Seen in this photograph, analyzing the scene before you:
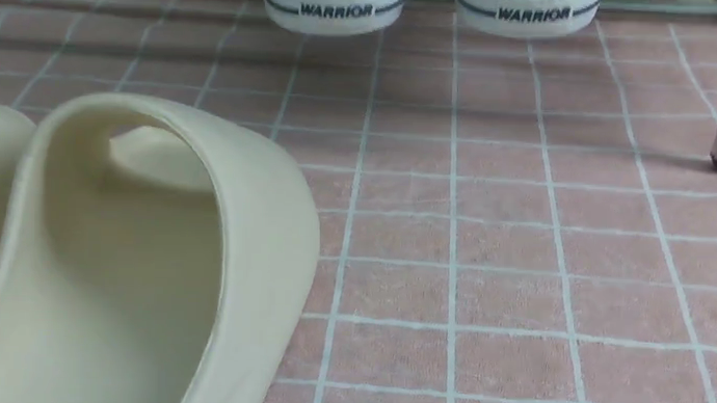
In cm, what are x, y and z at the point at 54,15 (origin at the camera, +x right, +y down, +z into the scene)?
(-20.3, -12.4, 64.6)

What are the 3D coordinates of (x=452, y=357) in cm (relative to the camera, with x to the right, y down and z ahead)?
(3.7, 6.1, 36.6)

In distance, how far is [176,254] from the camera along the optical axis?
0.386m

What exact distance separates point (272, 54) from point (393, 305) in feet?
0.863

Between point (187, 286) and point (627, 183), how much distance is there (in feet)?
0.781

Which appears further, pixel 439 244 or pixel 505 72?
pixel 505 72

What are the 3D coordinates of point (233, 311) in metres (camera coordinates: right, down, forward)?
(-0.042, 0.036, 0.311)

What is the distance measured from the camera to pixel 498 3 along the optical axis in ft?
1.439

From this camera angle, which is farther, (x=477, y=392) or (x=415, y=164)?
(x=415, y=164)

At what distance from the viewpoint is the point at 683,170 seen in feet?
1.631

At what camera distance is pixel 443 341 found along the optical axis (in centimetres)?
37.4

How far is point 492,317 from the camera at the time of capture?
388 millimetres

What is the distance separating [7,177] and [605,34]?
1.381 feet

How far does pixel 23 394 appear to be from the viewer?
1.015 ft

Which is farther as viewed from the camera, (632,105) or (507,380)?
(632,105)

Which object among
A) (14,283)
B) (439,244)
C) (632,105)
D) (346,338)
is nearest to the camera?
(14,283)

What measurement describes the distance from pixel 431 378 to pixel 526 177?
0.163m

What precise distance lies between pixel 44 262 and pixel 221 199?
7.2 centimetres

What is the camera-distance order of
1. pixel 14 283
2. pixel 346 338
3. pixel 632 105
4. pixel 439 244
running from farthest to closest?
pixel 632 105, pixel 439 244, pixel 346 338, pixel 14 283

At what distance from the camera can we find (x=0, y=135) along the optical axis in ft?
1.253

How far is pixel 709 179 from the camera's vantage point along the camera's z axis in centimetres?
49.0

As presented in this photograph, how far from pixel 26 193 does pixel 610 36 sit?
1.431 ft

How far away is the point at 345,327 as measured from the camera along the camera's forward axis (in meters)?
0.379
